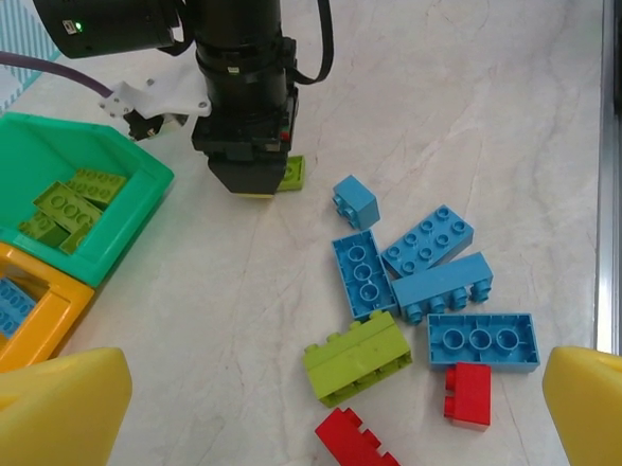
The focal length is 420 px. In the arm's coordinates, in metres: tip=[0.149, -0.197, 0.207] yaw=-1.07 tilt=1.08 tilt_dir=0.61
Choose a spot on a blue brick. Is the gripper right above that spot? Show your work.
Blue brick: pixel (500, 341)
Where the gripper would land: (400, 452)
Error right in the picture ≈ 0.068 m
Error up in the picture ≈ 0.057 m
Picture right, in the arm's axes = (cos(yaw), sin(yaw)) = (cos(-1.07), sin(-1.07)) = (0.480, -0.877)
Picture up, in the arm's axes = (-sin(yaw), cos(yaw)) = (0.877, 0.480)
Move = error right · picture right + error up · picture up = 0.068 · (0.480, -0.877) + 0.057 · (0.877, 0.480) = (0.083, -0.032) m
Goal = tip + move = (0.149, -0.197) + (0.083, -0.032) = (0.232, -0.229) m
Distance to move = √(0.083² + (-0.032)²) = 0.089 m
Lined up (within 0.02 m)? 0.089 ≥ 0.02, so no
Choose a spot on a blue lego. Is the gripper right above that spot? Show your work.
Blue lego: pixel (366, 280)
Where the gripper would land: (400, 452)
Error right in the picture ≈ -0.013 m
Error up in the picture ≈ 0.105 m
Picture right, in the arm's axes = (cos(yaw), sin(yaw)) = (cos(-1.07), sin(-1.07)) = (0.480, -0.877)
Picture up, in the arm's axes = (-sin(yaw), cos(yaw)) = (0.877, 0.480)
Move = error right · picture right + error up · picture up = -0.013 · (0.480, -0.877) + 0.105 · (0.877, 0.480) = (0.086, 0.062) m
Goal = tip + move = (0.149, -0.197) + (0.086, 0.062) = (0.235, -0.135) m
Distance to move = √(0.086² + 0.062²) = 0.106 m
Lined up (within 0.02 m)? 0.106 ≥ 0.02, so no
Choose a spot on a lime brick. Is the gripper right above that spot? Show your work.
Lime brick: pixel (356, 359)
Where the gripper would land: (400, 452)
Error right in the picture ≈ -0.021 m
Error up in the picture ≈ 0.048 m
Picture right, in the arm's axes = (cos(yaw), sin(yaw)) = (cos(-1.07), sin(-1.07)) = (0.480, -0.877)
Picture up, in the arm's axes = (-sin(yaw), cos(yaw)) = (0.877, 0.480)
Move = error right · picture right + error up · picture up = -0.021 · (0.480, -0.877) + 0.048 · (0.877, 0.480) = (0.032, 0.041) m
Goal = tip + move = (0.149, -0.197) + (0.032, 0.041) = (0.181, -0.156) m
Distance to move = √(0.032² + 0.041²) = 0.052 m
Lined up (within 0.02 m)? 0.052 ≥ 0.02, so no
